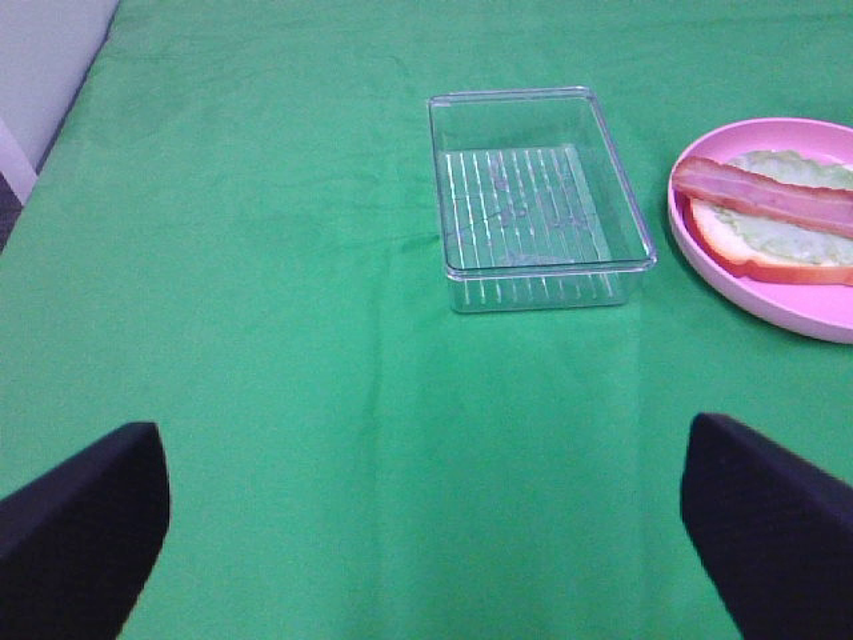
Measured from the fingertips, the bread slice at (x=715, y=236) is 400mm away.
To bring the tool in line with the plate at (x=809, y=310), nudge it right.
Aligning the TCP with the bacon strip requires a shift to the right.
